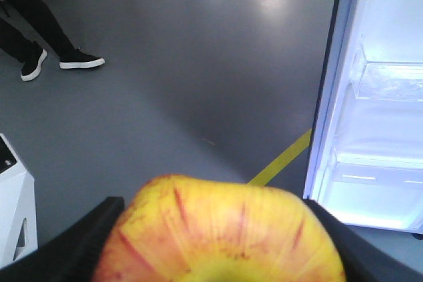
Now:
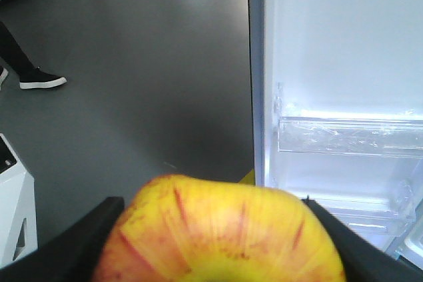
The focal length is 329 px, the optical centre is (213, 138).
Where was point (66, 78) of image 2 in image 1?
[104, 59]
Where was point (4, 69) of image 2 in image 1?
[44, 50]
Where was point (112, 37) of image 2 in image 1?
[145, 23]
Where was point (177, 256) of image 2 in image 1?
moved
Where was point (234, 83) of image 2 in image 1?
[267, 67]
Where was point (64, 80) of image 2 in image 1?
[102, 61]
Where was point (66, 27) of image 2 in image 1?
[100, 12]
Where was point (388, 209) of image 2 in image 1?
out of view
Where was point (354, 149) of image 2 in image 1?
out of view
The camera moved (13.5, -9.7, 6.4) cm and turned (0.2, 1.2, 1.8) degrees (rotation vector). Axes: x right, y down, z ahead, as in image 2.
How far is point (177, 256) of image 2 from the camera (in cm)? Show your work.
Same point in image 1: it moved, so can't triangulate
Estimated depth ≈ 7.7 cm
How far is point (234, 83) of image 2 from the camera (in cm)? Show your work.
Same point in image 1: (267, 67)
Lens distortion: small
With the camera's turn undone = (267, 67) rotated by (-0.2, -1.2, -1.8) degrees = (258, 67)
Parallax in x = 258 - 234 = 24 px
Pixels from centre = 258 - 213 = 45 px
Depth = (focal length * move right - pixels from centre * move ahead) / parallax = (329 * 13.5 - 45 * 6.4) / 24 = (4441.5 - 288) / 24 = 4153.5 / 24 = 173.1 cm
